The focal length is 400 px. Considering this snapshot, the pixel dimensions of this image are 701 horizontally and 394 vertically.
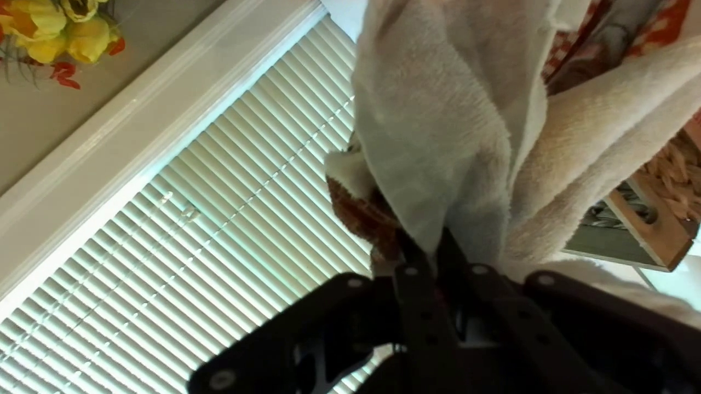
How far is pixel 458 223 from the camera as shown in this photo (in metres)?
0.14

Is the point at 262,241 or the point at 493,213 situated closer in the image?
the point at 493,213

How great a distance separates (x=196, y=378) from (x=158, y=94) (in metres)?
0.58

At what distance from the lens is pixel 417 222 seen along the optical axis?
140mm

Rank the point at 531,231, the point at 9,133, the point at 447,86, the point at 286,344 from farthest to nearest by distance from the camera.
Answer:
the point at 9,133, the point at 531,231, the point at 447,86, the point at 286,344

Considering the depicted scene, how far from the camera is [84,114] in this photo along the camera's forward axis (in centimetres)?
56.7

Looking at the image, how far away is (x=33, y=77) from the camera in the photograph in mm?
547

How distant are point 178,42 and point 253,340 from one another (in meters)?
0.61

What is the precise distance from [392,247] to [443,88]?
2.42 inches

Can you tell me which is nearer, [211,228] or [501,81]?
[501,81]

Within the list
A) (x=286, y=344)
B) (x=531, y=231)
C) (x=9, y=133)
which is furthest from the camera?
(x=9, y=133)

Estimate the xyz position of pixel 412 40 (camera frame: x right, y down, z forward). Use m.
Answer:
(0.019, -0.051, 0.130)

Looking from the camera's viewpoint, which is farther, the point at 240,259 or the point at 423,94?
the point at 240,259

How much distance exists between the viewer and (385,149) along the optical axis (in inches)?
5.45

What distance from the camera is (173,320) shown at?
25.10 inches

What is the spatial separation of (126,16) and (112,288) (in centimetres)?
40.5

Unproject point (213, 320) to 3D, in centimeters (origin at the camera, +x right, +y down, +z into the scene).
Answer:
(-22.9, 19.8, 65.7)

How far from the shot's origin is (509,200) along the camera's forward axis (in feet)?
0.45

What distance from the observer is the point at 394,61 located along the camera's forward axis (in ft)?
0.43

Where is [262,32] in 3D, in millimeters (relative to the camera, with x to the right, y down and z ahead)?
(-140, -259, 619)

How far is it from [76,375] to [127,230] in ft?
0.75

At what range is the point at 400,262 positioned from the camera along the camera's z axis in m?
0.15

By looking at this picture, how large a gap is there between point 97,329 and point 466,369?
68.3 centimetres
